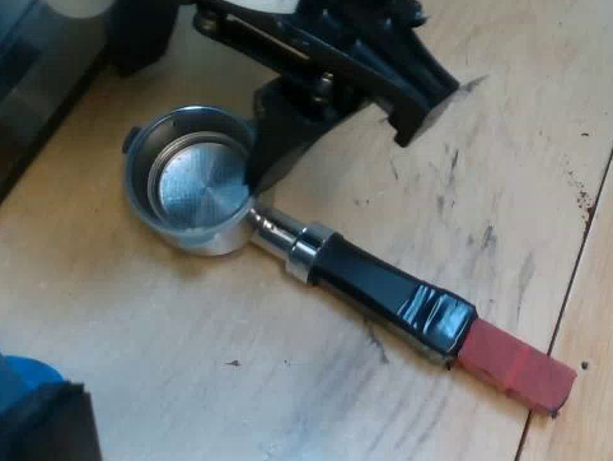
Input: Quick one: depth of the wooden tabletop @ (499, 161)? I need it in cm.
Output: Close to 38.9 cm.
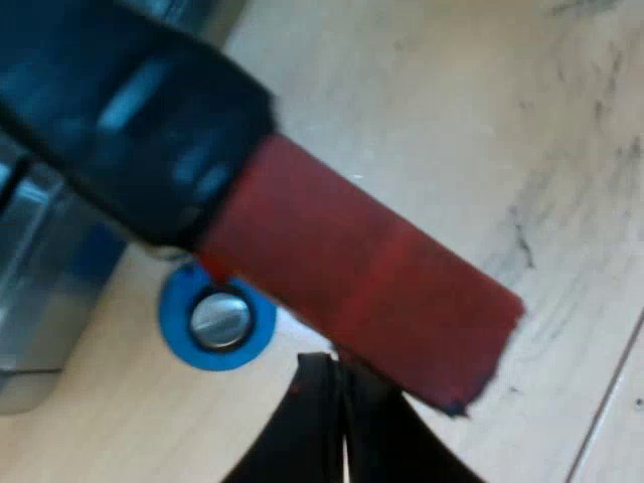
Input: Quick one: depth of the blue tamper @ (216, 320)? I need it in cm.
Output: Close to 25.9 cm.
